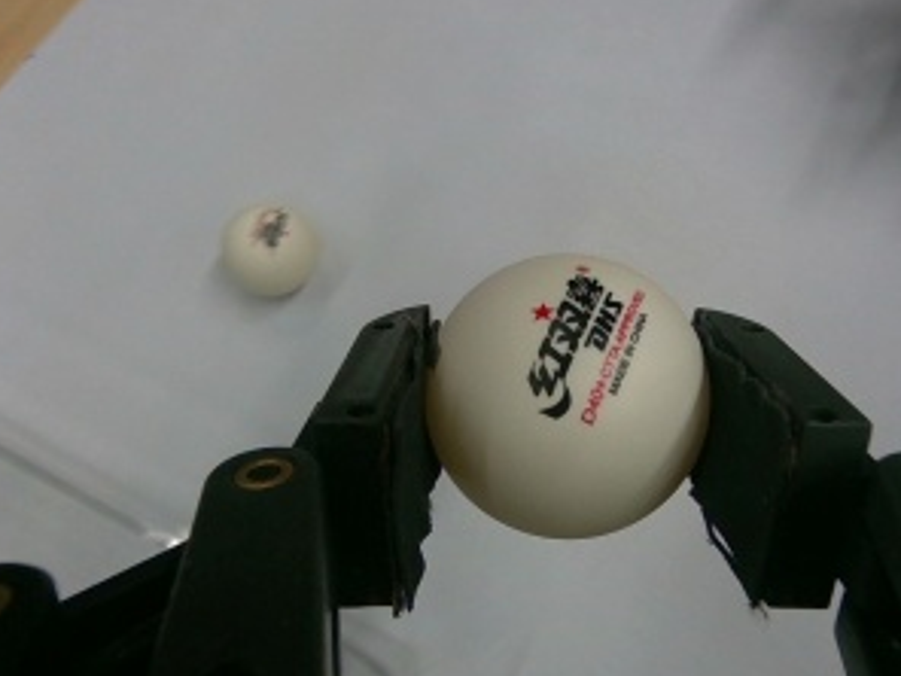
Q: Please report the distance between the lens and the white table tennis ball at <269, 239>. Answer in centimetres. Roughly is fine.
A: 27 cm
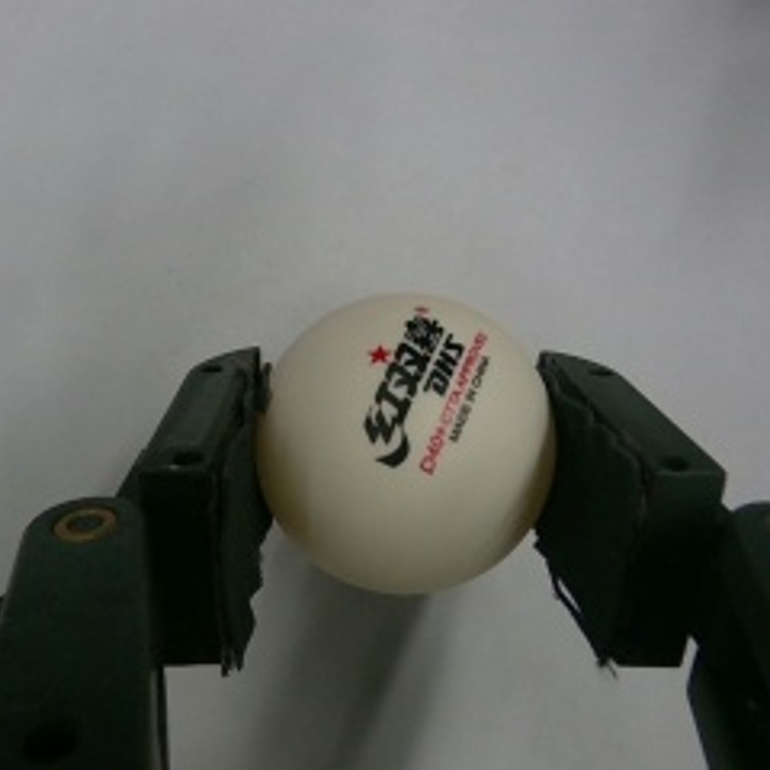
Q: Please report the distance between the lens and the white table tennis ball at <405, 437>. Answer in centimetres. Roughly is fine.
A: 7 cm
